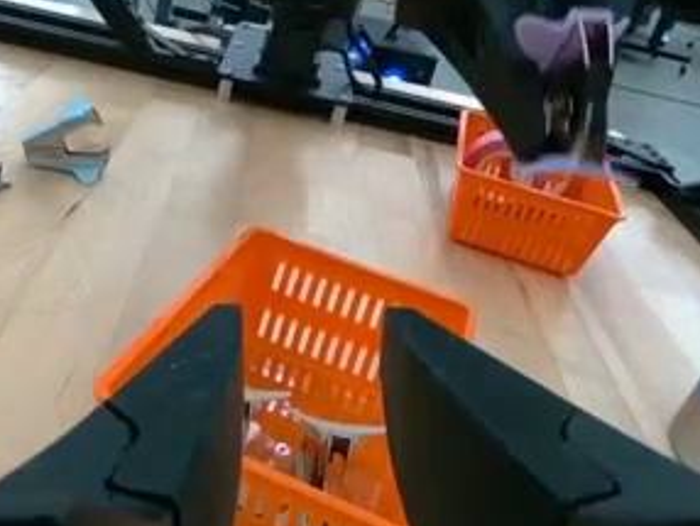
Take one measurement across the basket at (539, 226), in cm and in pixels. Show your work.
True size ≈ 10.1 cm
Opposite edges: (459, 171), (598, 244)
Size in pixels = sqrt((598 - 459)^2 + (244 - 171)^2) = 157 px
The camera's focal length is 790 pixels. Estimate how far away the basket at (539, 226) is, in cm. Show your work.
Depth = focal length * true size / size in pixels = 790 * 10.1 / 157 = 50.8 cm
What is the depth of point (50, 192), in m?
0.49
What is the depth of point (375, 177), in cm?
63.0
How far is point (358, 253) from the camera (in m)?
0.51
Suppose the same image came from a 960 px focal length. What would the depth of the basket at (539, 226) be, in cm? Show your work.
Depth = focal length * true size / size in pixels = 960 * 10.1 / 157 = 61.8 cm
